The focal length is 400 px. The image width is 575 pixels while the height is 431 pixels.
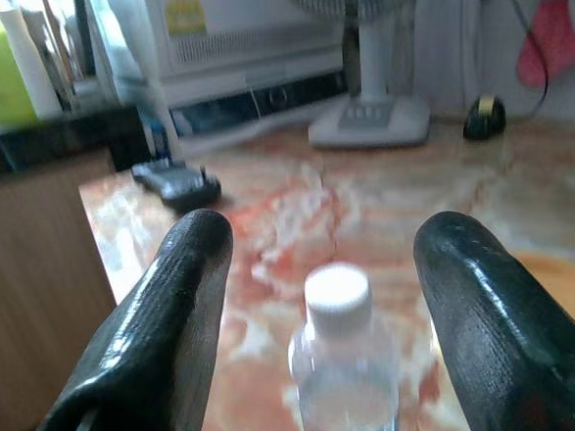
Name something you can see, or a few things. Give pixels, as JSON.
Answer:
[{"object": "water bottle", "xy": [345, 376]}]

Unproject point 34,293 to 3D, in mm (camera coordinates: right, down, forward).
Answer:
(-623, 192, 997)

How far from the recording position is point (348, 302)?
0.541 ft

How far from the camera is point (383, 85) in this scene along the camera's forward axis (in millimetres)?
850

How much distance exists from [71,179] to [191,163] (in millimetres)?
354

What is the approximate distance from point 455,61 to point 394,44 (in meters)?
0.192

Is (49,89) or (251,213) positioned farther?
(49,89)

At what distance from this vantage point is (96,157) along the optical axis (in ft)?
3.214

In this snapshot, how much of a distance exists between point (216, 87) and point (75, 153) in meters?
0.374

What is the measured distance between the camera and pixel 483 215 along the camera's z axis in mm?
474

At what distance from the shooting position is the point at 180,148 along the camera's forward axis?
38.98 inches

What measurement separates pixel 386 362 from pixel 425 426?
0.104 m

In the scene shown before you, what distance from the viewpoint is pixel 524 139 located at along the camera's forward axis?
70.1 centimetres

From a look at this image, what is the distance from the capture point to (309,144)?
2.759ft

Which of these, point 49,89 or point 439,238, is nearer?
point 439,238

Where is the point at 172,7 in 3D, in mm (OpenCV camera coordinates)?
(-249, -453, 874)

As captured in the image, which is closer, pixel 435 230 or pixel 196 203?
pixel 435 230

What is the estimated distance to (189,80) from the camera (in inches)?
37.75
